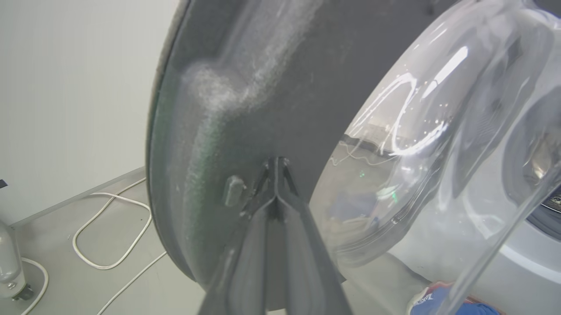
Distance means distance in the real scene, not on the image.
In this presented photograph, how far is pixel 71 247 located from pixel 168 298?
1.171 ft

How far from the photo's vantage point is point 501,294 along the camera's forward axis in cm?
44.0

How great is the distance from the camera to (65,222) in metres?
0.672

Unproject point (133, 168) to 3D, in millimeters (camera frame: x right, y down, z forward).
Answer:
(-551, 65, 808)

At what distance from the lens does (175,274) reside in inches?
22.47

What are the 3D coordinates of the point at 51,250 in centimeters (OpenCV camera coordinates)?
(-66.2, 29.3, 59.3)

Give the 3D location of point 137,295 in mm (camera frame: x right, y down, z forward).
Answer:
(-352, 362, 521)

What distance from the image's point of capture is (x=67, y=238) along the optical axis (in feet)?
2.072

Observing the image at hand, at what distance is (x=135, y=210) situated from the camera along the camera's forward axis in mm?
729

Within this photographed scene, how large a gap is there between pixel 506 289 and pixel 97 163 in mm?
1180

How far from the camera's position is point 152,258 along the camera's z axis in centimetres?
60.2

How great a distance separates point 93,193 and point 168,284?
48.2 centimetres

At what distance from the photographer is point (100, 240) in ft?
2.066

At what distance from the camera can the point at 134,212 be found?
0.723 meters

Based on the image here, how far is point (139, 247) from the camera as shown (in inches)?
24.59
